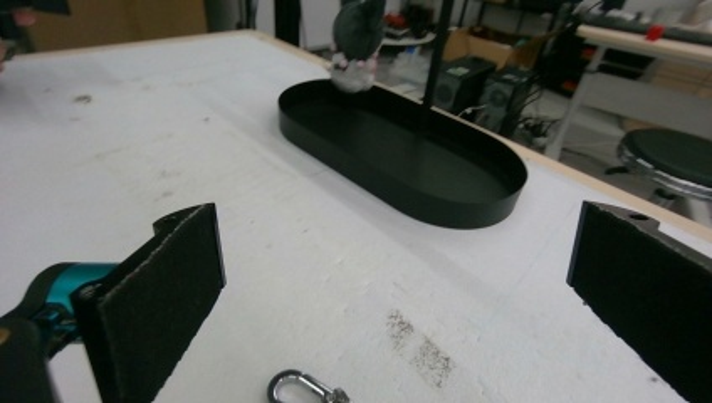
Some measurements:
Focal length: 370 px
(1) Distance from camera to the surface at (x=608, y=284): does it exceed 0.2 metres? Reply YES or NO.
Solution: NO
(2) Find the depth of the surface at (x=533, y=98). Round it.
Solution: 2.14 metres
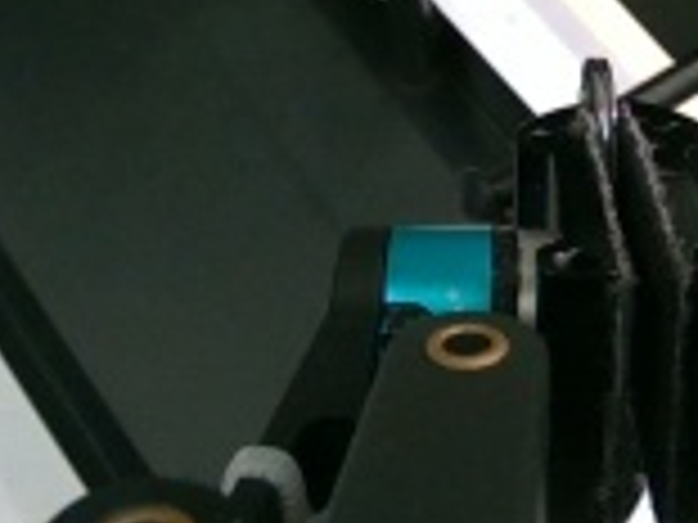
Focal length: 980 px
(3) Distance from camera to the surface at (x=312, y=421): does it exceed 0.1 metres? Reply YES or NO.
Solution: NO
(4) Find the depth of the surface at (x=132, y=47). Round it.
Solution: 0.33 metres
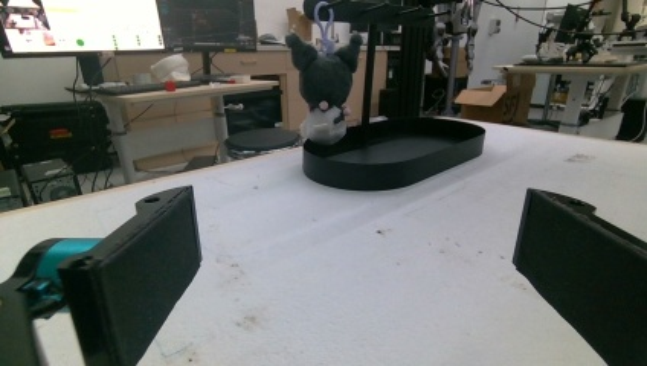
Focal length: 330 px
(5) Distance from camera to the toy seen at (x=328, y=84): does it exceed 0.5 metres? Reply YES or NO.
Solution: NO
(6) Find the depth of the surface at (x=58, y=112). Round it.
Solution: 2.08 metres
